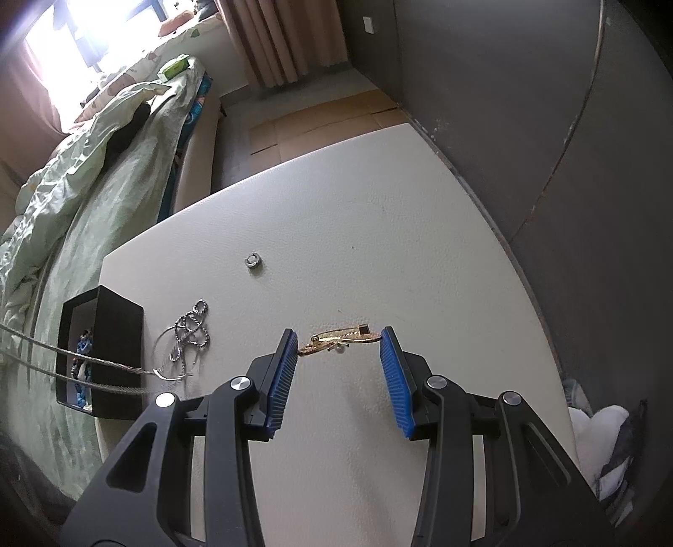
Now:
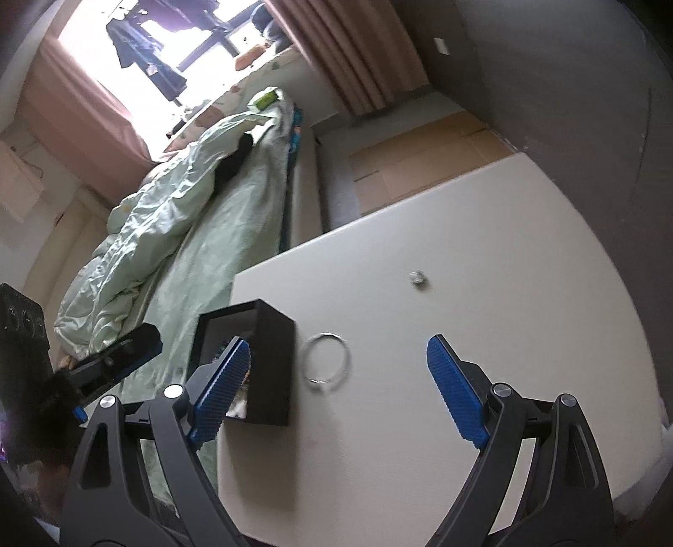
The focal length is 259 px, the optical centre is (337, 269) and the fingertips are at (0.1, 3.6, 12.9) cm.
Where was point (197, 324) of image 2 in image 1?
[62, 314]
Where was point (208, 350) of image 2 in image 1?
[72, 341]
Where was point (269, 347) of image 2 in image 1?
[109, 338]
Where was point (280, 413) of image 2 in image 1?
[130, 407]
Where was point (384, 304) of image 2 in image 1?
[217, 290]
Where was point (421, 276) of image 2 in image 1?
[257, 259]
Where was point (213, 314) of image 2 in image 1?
[73, 303]
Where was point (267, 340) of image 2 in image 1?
[107, 331]
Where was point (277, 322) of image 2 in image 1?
[119, 311]
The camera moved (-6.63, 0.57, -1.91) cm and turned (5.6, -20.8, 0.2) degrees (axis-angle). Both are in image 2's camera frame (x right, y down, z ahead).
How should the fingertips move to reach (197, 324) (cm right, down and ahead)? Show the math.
Same point in image 1: (62, 314)
Lens distortion: too large to triangulate
Depth ≈ 26.9 cm
Right of the camera ≈ -16.5 cm
Down from the camera ≈ 6.5 cm
Offset = (right, down, depth) - fingertips = (-16.5, 6.5, 26.9) - (0.1, 3.6, 12.9) = (-16.6, 2.9, 14.0) cm
If I closed now, would that point be between the fingertips? no
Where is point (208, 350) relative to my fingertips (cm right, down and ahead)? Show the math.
Same point in image 1: (72, 341)
Lens distortion: too large to triangulate
Depth ≈ 26.8 cm
Right of the camera ≈ -15.2 cm
Down from the camera ≈ 9.5 cm
Offset = (right, down, depth) - fingertips = (-15.2, 9.5, 26.8) - (0.1, 3.6, 12.9) = (-15.3, 5.9, 13.9) cm
If I closed now, would that point be between the fingertips? no
